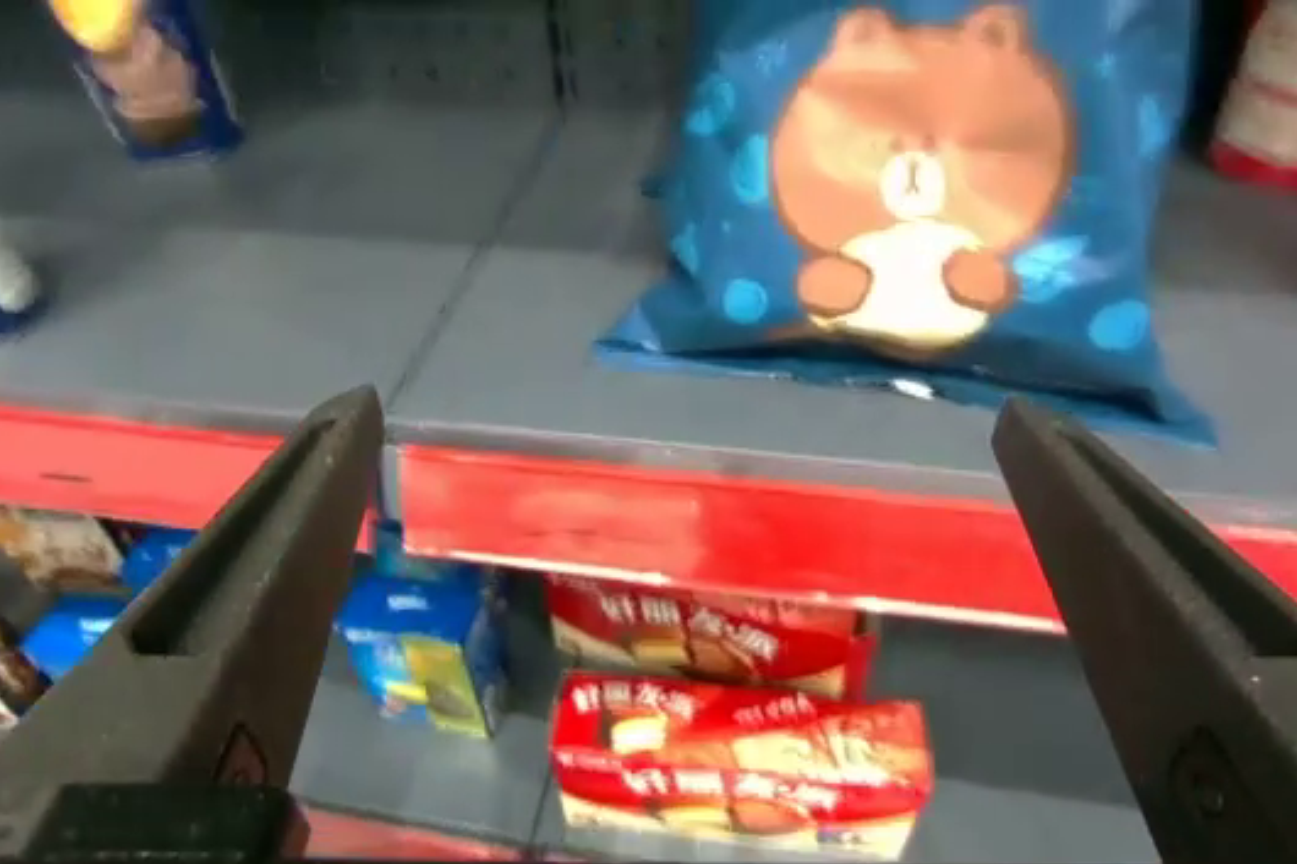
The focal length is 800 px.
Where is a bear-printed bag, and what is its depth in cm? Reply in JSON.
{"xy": [911, 184], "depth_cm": 23.8}
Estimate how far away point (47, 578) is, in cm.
71.0
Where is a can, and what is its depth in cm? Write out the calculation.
Location: (148, 72)
Edges: (90, 95), (208, 48)
Apparent span = sqrt((208 - 90)^2 + (95 - 48)^2) = 127 px
True span ≈ 6.5 cm
Depth = focal length * true span / apparent span = 800 * 6.5 / 127 = 40.9 cm
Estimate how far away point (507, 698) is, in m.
0.64
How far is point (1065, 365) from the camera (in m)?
0.26
